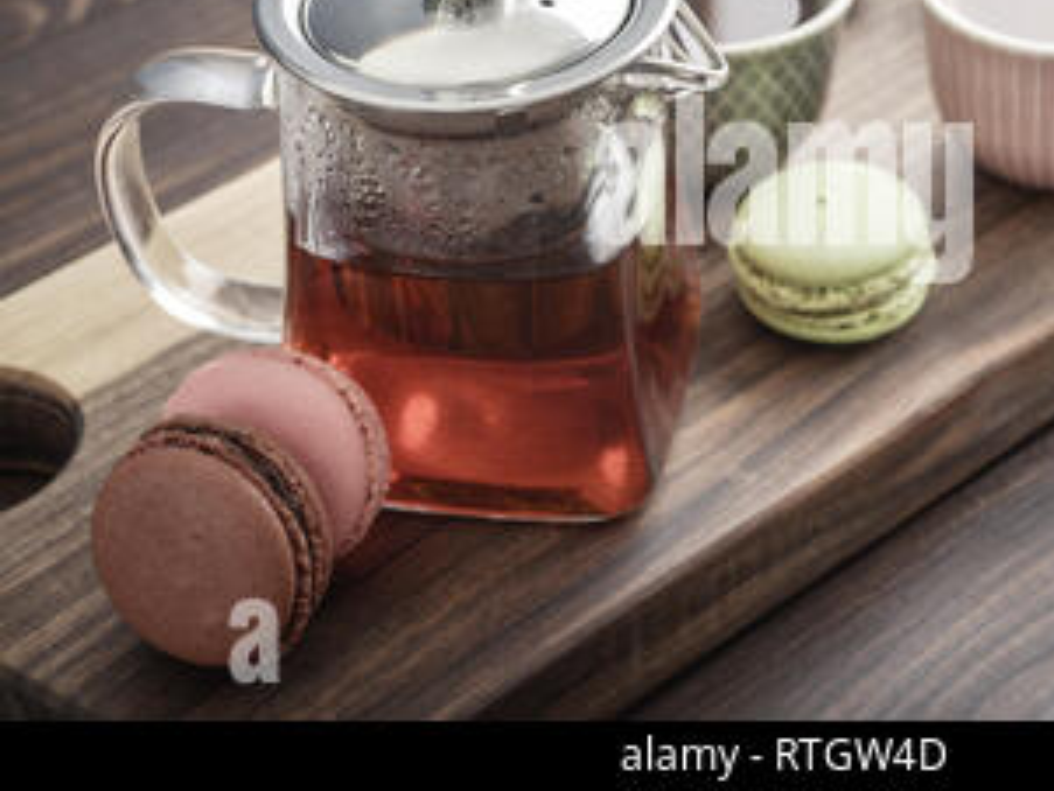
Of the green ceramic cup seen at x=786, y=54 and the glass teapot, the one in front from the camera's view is the glass teapot.
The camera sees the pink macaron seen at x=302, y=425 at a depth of 61.5 cm.
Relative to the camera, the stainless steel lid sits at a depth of 59.4 cm.
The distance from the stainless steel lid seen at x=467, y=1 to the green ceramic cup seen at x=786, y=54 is 12.3 cm.
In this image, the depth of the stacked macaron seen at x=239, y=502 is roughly 60.3 cm.
